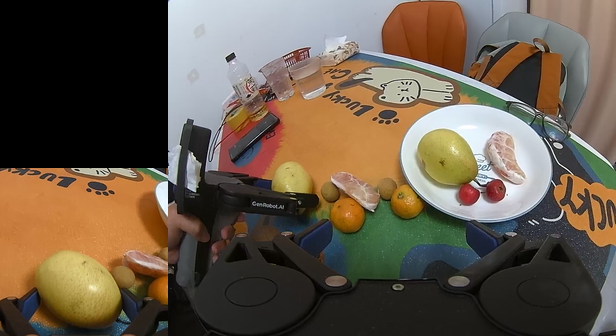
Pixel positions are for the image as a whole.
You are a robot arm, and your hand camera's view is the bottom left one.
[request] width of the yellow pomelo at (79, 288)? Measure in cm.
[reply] 5.5
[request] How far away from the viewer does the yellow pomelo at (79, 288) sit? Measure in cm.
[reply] 11.2
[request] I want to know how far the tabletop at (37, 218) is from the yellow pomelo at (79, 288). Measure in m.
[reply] 0.151
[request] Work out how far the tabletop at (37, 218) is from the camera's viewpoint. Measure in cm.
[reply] 22.9
